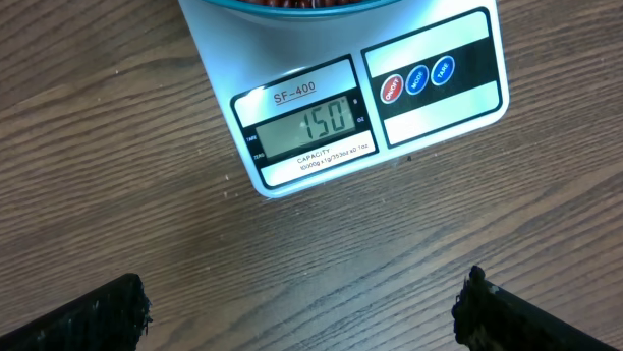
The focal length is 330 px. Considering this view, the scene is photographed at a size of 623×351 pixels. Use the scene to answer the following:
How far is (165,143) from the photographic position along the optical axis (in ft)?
0.652

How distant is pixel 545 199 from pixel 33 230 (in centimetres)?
32.8

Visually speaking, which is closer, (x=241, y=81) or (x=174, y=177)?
(x=241, y=81)

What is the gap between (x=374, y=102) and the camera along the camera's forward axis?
0.590 feet

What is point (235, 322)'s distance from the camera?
22.2cm

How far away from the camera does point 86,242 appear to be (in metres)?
0.209

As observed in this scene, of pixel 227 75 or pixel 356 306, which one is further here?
pixel 356 306

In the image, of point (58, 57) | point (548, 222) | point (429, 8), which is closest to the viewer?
point (429, 8)

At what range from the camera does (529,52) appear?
0.195 m

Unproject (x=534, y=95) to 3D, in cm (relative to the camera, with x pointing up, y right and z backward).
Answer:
(4.9, 13.6, -20.0)

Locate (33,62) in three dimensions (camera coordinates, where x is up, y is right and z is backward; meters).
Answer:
(0.065, -0.161, -0.188)

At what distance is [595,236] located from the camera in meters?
0.217

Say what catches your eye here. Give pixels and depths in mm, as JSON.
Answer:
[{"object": "white scale", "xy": [390, 105], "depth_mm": 181}]

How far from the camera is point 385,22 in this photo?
0.168 meters

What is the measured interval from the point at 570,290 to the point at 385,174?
0.154m

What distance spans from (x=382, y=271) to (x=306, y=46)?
0.147m

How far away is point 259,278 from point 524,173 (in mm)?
183

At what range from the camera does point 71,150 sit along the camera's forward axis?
19.8 centimetres
